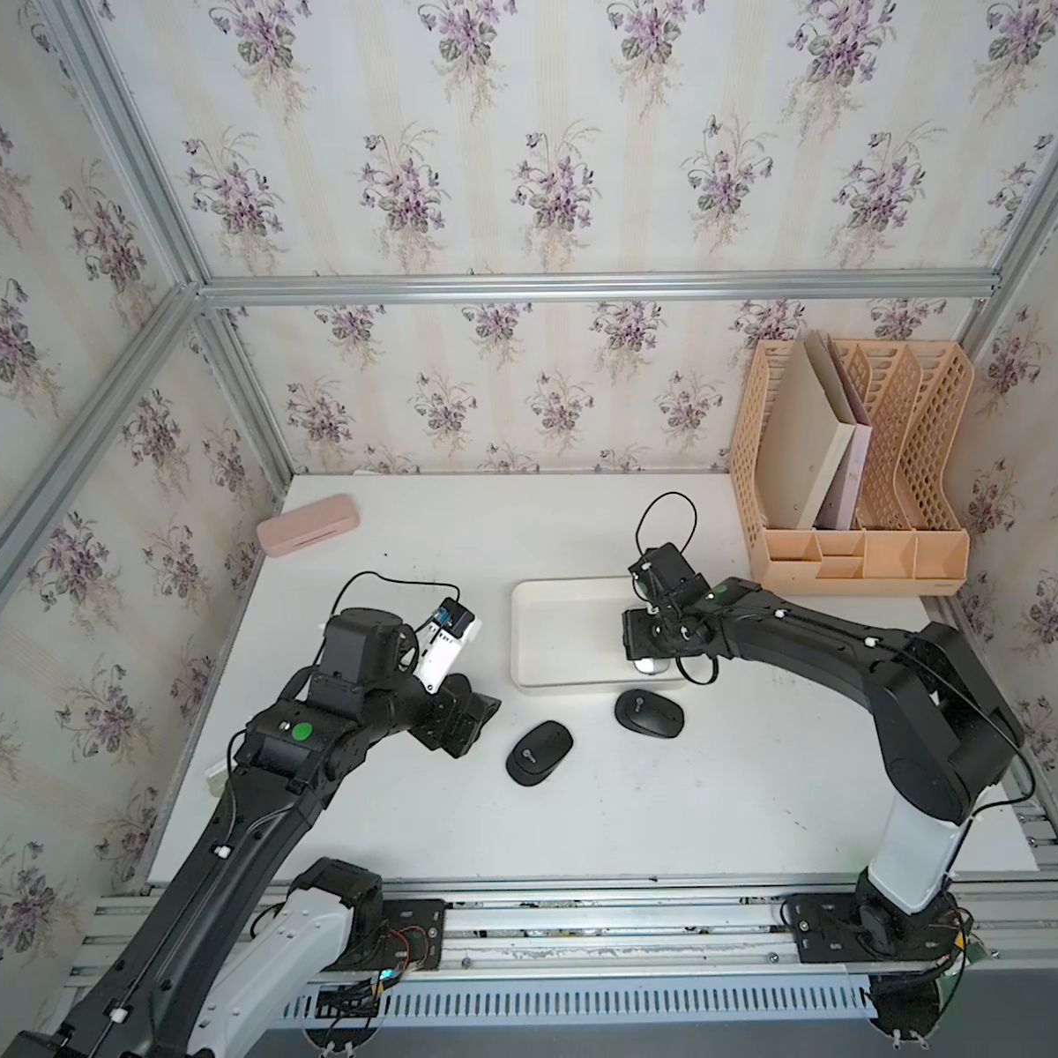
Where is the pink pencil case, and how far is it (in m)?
(294, 528), 1.115 m
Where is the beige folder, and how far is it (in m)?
(806, 422), 1.003 m
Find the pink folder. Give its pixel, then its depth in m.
(840, 510), 1.003 m
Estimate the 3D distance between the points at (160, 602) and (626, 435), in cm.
79.9
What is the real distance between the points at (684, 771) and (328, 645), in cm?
53.5
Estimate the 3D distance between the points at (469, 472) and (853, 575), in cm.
71.6
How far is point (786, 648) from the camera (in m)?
0.591
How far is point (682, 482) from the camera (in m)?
1.234
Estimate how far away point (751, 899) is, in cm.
78.0
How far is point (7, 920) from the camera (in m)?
0.653
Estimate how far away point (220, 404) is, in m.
1.078
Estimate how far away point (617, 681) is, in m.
0.939
